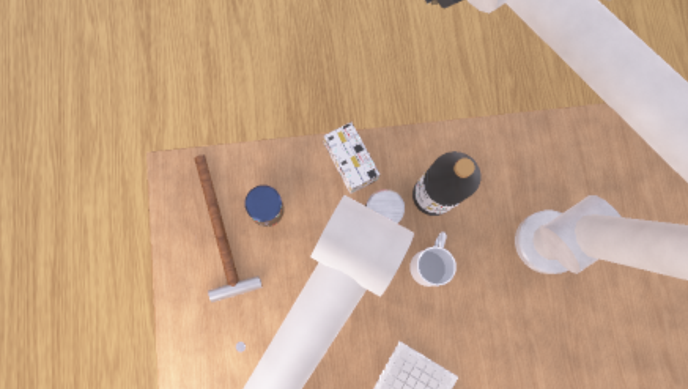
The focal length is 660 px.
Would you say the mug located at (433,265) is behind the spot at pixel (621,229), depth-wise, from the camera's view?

Yes

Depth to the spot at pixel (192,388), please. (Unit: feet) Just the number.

4.4

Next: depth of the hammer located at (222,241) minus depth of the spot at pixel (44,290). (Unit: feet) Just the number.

-2.1

